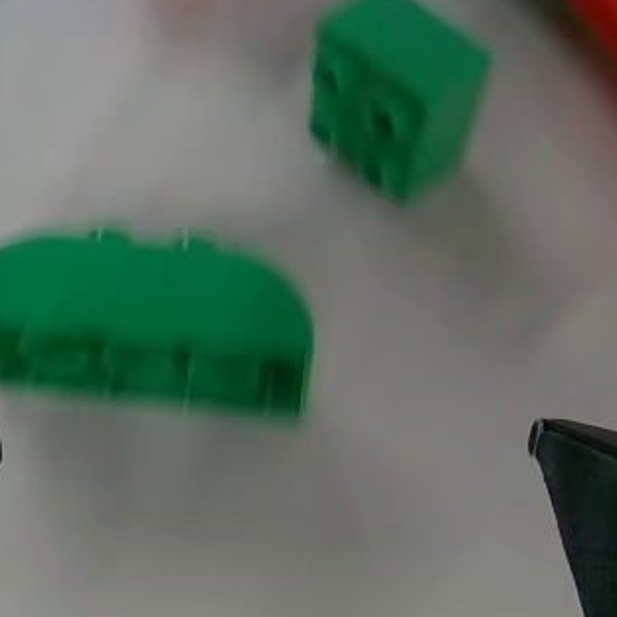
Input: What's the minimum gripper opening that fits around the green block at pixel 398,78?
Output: 39 mm.
